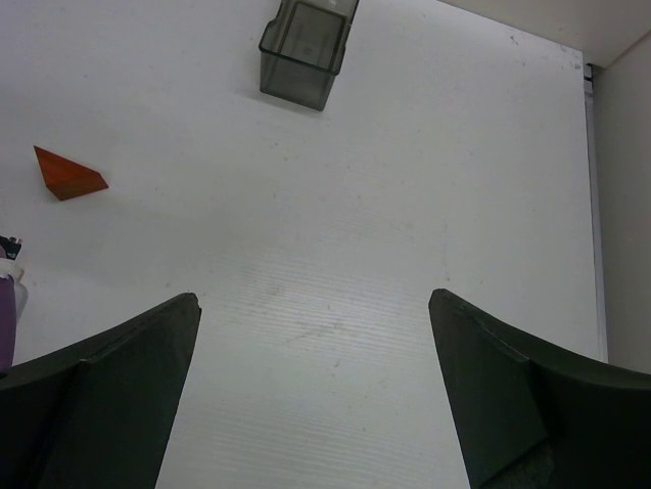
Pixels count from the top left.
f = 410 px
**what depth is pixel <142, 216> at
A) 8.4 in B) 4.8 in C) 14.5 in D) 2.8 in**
C)

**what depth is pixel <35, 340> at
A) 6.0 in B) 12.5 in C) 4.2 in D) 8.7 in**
B)

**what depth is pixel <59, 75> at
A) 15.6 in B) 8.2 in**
A)

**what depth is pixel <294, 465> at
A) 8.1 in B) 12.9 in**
B)

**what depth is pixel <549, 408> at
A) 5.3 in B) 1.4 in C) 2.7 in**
C)

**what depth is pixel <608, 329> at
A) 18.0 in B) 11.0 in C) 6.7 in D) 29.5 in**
A)

